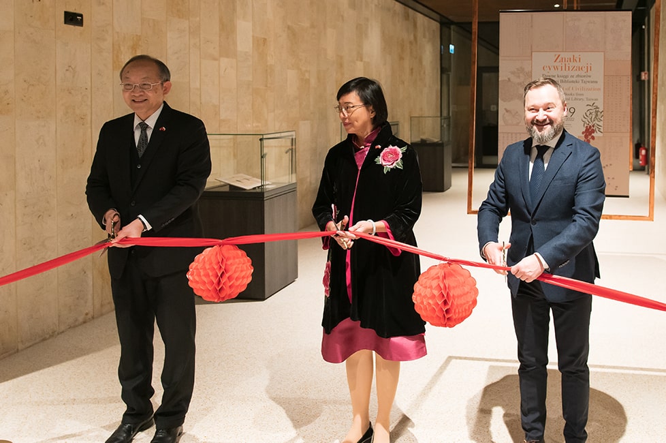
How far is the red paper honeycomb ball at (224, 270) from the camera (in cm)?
339.6
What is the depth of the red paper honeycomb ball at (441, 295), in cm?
317.4
